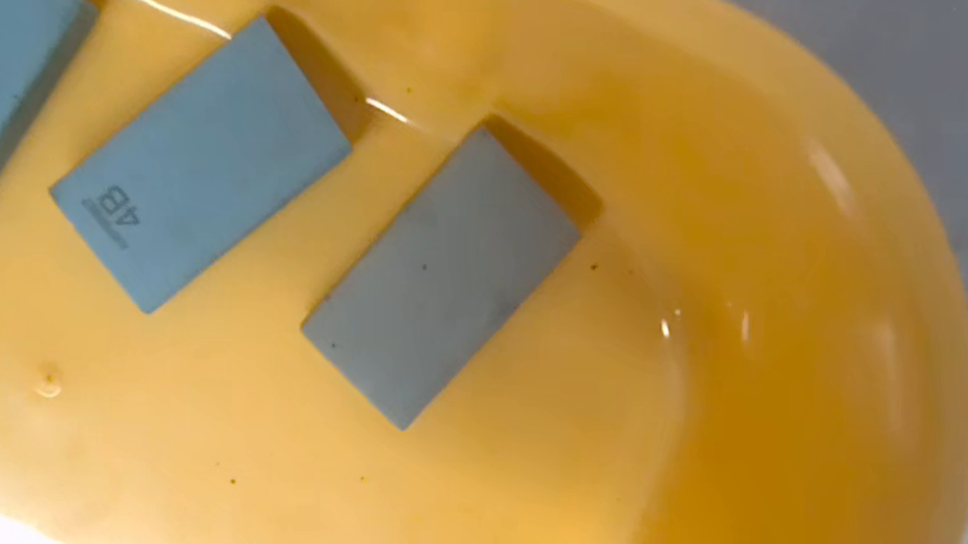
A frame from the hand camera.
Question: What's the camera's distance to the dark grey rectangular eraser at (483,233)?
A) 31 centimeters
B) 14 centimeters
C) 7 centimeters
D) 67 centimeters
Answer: B

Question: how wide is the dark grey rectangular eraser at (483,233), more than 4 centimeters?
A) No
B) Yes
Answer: A

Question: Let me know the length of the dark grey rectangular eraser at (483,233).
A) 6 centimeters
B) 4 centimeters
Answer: B

